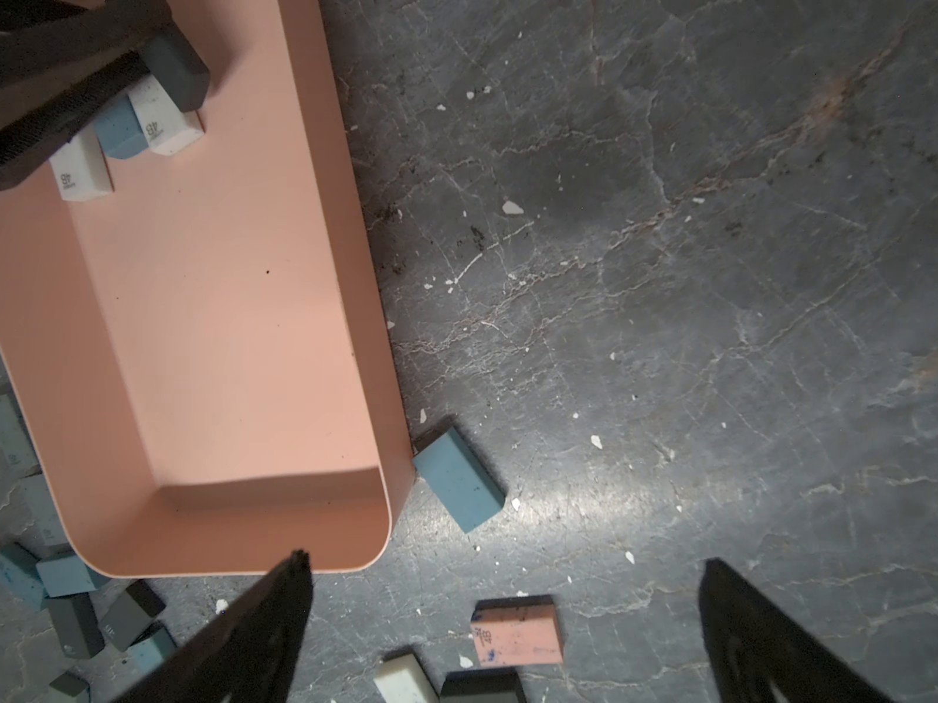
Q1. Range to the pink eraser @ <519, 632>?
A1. about 20 cm

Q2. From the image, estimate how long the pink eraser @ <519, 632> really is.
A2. about 5 cm

